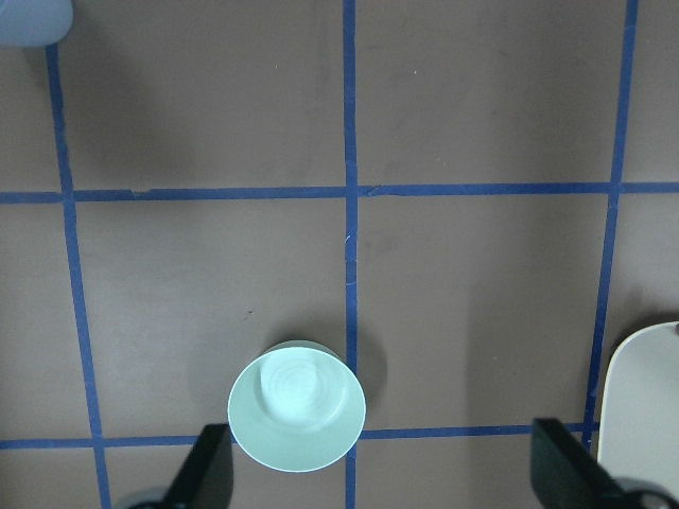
Query: Depth-wise, which is further back, the surface at column 111, row 188 or the surface at column 442, row 464?
(A) the surface at column 442, row 464
(B) the surface at column 111, row 188
Result: A
Query: Looking at this photo, what's the depth of the surface at column 490, row 108?
(A) 22 centimeters
(B) 42 centimeters
Result: B
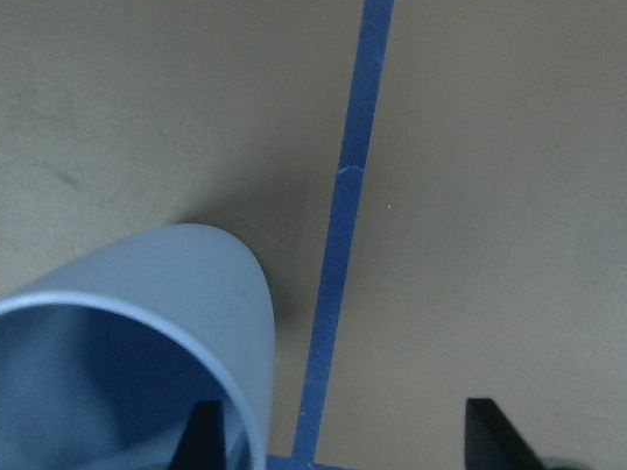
Query: Depth-wise, which is further back, the surface at column 210, row 276 or the surface at column 546, row 180?
(A) the surface at column 546, row 180
(B) the surface at column 210, row 276
Result: A
Query: Looking at this photo, what's the depth of the surface at column 360, row 376?
(A) 22 centimeters
(B) 38 centimeters
(C) 13 centimeters
Result: A
